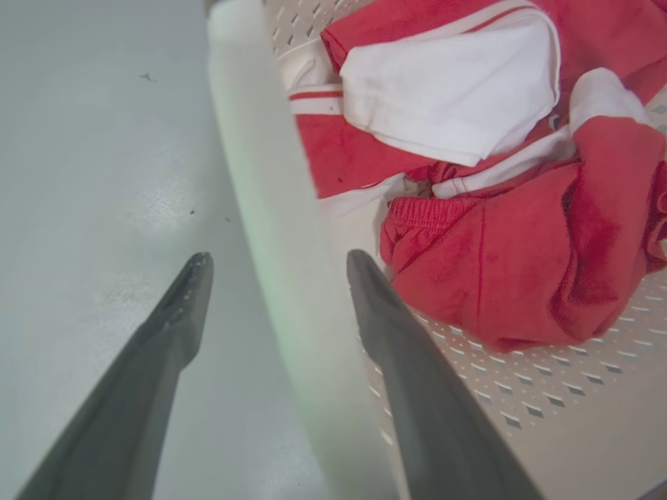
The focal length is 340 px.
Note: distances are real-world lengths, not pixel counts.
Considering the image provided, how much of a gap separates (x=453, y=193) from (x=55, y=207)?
0.241 m

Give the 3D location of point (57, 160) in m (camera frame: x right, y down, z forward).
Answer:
(-0.166, -0.054, 0.182)

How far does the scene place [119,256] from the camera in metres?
0.194

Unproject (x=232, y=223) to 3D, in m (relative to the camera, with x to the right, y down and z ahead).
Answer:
(-0.063, -0.017, 0.209)

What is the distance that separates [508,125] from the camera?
0.684ft

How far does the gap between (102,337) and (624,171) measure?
12.32 inches

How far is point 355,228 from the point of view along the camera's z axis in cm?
22.4

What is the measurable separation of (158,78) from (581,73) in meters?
0.263

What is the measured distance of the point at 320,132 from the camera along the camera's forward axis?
19.7 cm

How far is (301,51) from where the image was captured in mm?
185

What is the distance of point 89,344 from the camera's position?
193mm

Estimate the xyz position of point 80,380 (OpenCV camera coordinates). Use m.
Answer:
(-0.157, 0.082, 0.194)

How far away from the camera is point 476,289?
0.667 feet

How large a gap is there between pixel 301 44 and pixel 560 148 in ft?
0.531

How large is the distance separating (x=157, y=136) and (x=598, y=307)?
0.880ft

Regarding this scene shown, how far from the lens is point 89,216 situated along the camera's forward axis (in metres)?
0.189

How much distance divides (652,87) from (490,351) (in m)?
0.198

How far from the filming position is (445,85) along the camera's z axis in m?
0.189
